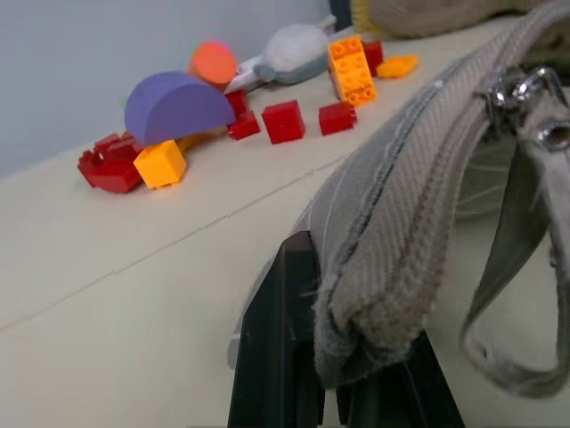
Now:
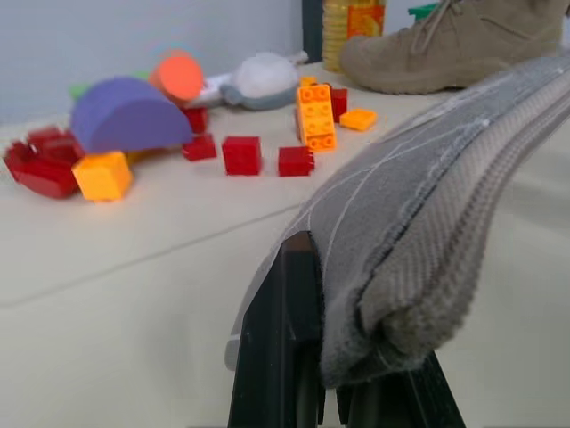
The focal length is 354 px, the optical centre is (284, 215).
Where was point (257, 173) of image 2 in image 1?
[301, 137]
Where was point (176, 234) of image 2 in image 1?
[231, 201]
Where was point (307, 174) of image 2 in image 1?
[351, 127]
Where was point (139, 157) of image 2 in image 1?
[190, 145]
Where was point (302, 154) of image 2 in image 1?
[342, 110]
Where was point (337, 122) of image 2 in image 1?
[375, 75]
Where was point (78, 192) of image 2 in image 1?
[142, 182]
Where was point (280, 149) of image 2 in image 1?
[320, 109]
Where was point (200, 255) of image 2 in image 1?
[255, 215]
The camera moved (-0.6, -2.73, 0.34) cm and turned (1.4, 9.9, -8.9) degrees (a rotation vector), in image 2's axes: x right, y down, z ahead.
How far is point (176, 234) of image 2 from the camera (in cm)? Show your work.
In image 1: (231, 201)
Lens distortion: small
Without the rotation = (231, 201) rotated by (-1.4, -9.9, 8.9) degrees = (169, 196)
Disparity in y = 196 - 234 = -38 px
Pixels from centre = 196 - 215 = -19 px
Depth = (focal length × move down - pixels from centre × move ahead) / disparity = (354 × (-2.73) - (-19) × 0.34) / (-38) = (-966.42 - (-6.46)) / (-38) = -959.96 / (-38) = 25.3 cm
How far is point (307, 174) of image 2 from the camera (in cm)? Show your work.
In image 1: (351, 127)
Lens distortion: small
Without the rotation = (351, 127) rotated by (-1.4, -9.9, 8.9) degrees = (301, 144)
Disparity in y = 144 - 174 = -30 px
Pixels from centre = 144 - 215 = -71 px
Depth = (focal length × move down - pixels from centre × move ahead) / disparity = (354 × (-2.73) - (-71) × 0.34) / (-30) = (-966.42 - (-24.14)) / (-30) = -942.28 / (-30) = 31.4 cm
